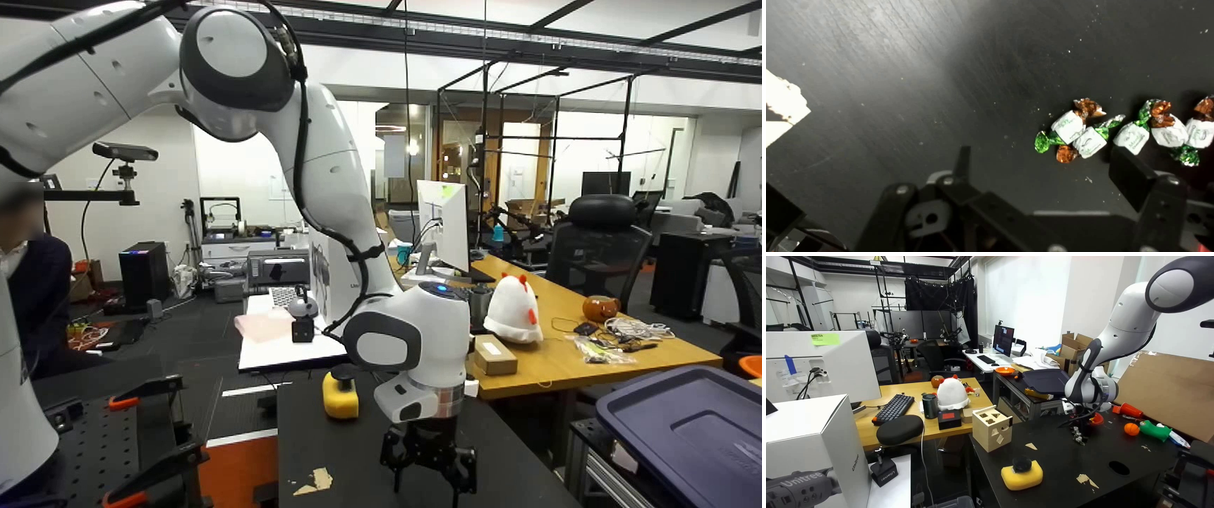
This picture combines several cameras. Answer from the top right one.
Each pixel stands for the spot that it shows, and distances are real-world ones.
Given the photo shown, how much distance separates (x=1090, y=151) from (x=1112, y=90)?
0.050m

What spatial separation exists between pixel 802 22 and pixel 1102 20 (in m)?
0.212

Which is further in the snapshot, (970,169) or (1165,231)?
(970,169)

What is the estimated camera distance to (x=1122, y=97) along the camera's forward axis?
7.89 inches

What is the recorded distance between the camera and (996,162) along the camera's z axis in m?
0.224

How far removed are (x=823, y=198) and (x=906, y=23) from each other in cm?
18.0

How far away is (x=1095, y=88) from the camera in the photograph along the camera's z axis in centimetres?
19.8

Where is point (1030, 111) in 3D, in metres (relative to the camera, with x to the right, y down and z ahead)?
(0.031, -0.013, 0.206)

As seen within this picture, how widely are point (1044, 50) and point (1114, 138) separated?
0.091 m

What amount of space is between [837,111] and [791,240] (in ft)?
4.546

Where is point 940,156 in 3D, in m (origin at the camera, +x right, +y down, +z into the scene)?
(-0.045, 0.026, 0.222)

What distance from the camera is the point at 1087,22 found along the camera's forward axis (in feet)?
0.592

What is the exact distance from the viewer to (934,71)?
0.639ft

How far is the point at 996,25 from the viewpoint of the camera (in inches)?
7.17

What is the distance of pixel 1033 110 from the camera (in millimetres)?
205

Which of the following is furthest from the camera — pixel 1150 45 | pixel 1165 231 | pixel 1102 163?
pixel 1102 163

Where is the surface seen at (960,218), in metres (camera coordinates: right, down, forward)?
(-0.012, 0.035, 0.098)

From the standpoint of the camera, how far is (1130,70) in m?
0.192

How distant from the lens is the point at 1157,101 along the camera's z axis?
0.195 meters

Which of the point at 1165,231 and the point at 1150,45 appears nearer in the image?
the point at 1165,231

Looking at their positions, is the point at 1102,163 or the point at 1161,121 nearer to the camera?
the point at 1161,121

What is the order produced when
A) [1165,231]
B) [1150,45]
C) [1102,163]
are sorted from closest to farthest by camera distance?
[1165,231] < [1150,45] < [1102,163]

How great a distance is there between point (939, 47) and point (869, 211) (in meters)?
0.170
